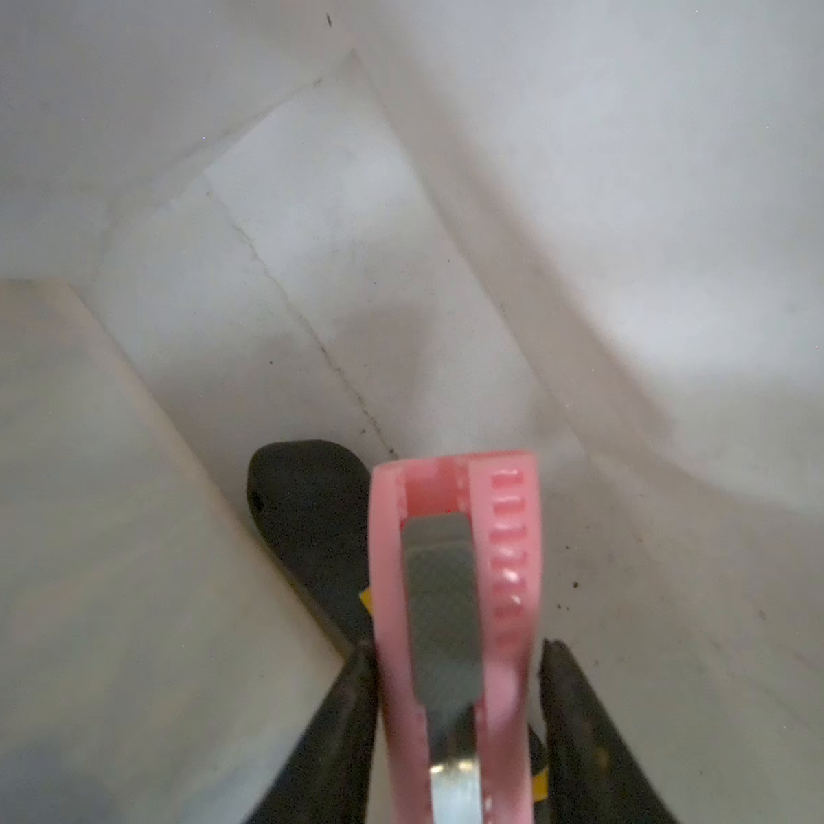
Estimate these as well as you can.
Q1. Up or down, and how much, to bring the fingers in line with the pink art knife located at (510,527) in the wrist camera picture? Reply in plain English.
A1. Just 30 mm up.

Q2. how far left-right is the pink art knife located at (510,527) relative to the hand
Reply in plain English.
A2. Just about 11 mm right.

